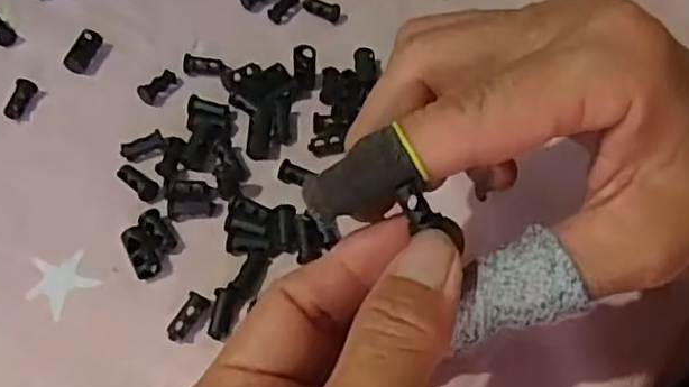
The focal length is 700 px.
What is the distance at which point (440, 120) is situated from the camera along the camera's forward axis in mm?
173

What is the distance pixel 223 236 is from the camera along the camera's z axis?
0.848ft

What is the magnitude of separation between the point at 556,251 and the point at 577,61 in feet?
0.159

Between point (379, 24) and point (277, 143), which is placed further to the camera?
point (379, 24)

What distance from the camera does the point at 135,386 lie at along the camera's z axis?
232 millimetres

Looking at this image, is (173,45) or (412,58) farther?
(173,45)

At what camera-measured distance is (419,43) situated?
19.2 centimetres

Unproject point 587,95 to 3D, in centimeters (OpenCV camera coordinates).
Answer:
(5.9, -2.4, 16.8)

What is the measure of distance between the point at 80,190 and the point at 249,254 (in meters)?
0.073

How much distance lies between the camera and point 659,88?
0.550 ft

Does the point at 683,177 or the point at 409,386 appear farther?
the point at 683,177

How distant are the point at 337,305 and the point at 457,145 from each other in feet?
0.174

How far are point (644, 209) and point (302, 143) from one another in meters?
0.141

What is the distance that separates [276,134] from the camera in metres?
0.283

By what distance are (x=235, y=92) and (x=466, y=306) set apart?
0.500 ft

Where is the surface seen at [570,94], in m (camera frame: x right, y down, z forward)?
(0.055, -0.024, 0.168)

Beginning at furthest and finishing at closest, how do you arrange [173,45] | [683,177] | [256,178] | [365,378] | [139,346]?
1. [173,45]
2. [256,178]
3. [139,346]
4. [683,177]
5. [365,378]

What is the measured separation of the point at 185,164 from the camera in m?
0.275

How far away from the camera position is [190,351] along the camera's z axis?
237 millimetres

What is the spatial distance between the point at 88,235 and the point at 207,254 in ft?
0.146

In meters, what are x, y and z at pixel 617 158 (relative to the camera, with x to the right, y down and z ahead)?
(0.071, -0.009, 0.180)

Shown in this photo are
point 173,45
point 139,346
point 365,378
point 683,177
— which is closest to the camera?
point 365,378

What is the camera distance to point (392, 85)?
19.3cm
